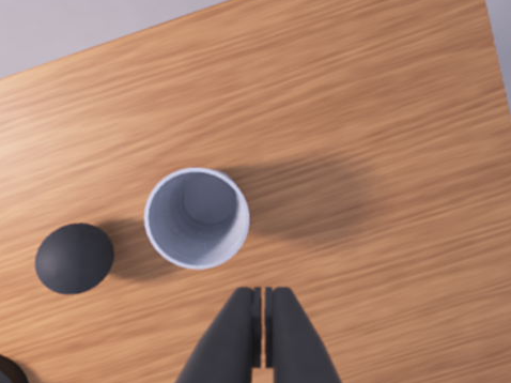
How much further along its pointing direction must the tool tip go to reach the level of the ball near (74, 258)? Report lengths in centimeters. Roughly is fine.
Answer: about 18 centimeters
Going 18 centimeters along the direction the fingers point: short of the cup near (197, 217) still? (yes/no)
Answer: yes
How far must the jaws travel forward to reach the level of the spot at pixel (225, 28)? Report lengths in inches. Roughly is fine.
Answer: about 10 inches
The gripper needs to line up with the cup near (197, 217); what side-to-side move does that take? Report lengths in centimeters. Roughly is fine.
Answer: left: 7 centimeters
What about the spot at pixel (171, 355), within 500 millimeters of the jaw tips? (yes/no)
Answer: yes
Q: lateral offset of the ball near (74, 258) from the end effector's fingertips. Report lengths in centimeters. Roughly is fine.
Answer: left: 17 centimeters
